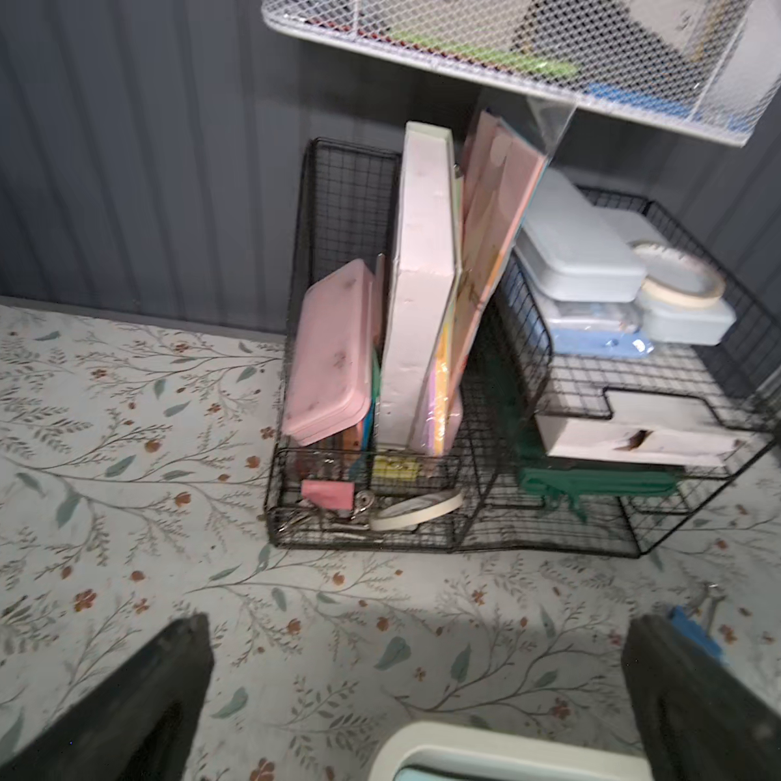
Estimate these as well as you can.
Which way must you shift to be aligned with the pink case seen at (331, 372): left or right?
Left, that's it.
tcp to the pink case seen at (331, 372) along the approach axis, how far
Roughly 12 in.
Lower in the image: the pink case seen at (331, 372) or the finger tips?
The finger tips are lower in the image.
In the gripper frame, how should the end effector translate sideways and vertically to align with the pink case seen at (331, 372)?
The gripper should go 3 in left and 3 in down.
